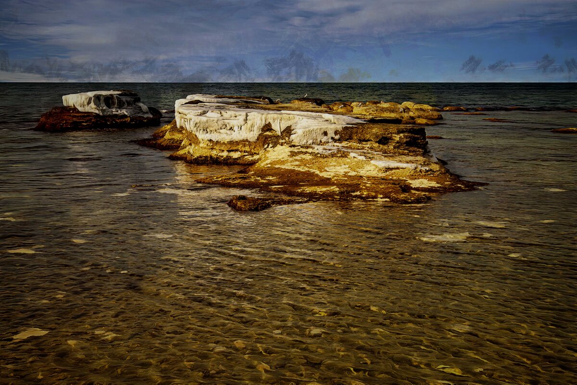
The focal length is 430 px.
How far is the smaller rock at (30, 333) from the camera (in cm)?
283.6
